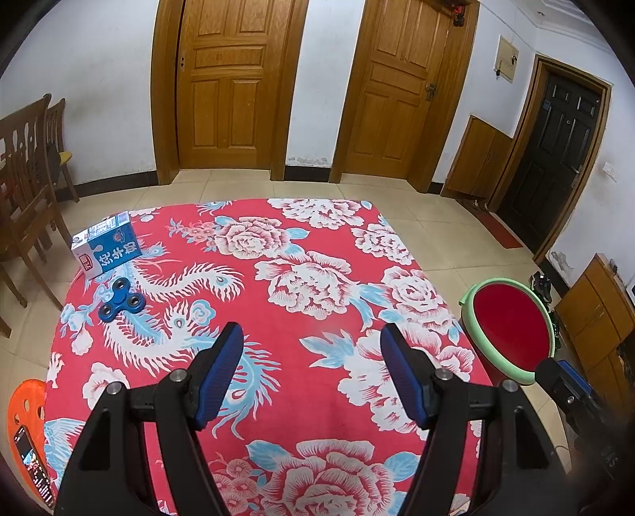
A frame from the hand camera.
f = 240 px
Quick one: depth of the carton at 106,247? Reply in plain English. The range from the camera to the carton at 106,247 is 0.26 meters.
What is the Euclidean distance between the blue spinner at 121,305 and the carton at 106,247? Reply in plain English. The distance from the blue spinner at 121,305 to the carton at 106,247 is 0.10 meters.
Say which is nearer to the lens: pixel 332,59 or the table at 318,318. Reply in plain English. Of pixel 332,59 and the table at 318,318, the camera is closer to the table at 318,318.
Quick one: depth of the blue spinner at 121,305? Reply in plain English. The blue spinner at 121,305 has a depth from the camera of 0.23 meters.
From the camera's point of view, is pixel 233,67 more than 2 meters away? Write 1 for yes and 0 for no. 0
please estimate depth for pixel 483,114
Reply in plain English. The estimated depth of pixel 483,114 from the camera is 1.52 meters.
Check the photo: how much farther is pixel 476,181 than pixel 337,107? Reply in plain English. From the viewpoint, pixel 476,181 is farther than pixel 337,107 by approximately 0.58 meters.
